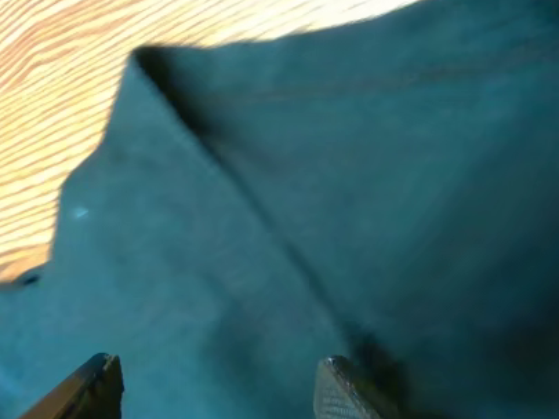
<question>Quick sanity check: the spot at x=427, y=181 more than 8cm out from the camera?</question>
<answer>yes</answer>
<question>Give the depth of the spot at x=403, y=144 relative to the camera. Report lengths in centimeters. Roughly is fine.</question>
<answer>13cm</answer>
<question>Let me know the depth of the spot at x=257, y=217. Report lengths in centimeters. Roughly is fine.</question>
<answer>15cm</answer>
<question>Could you estimate how far the spot at x=224, y=58 is from the camera, in centimeters? Roughly is fine.</question>
<answer>15cm</answer>
<question>How far is the spot at x=521, y=117 from me, looking through this camera, in centimeters? Roughly is fine.</question>
<answer>12cm</answer>
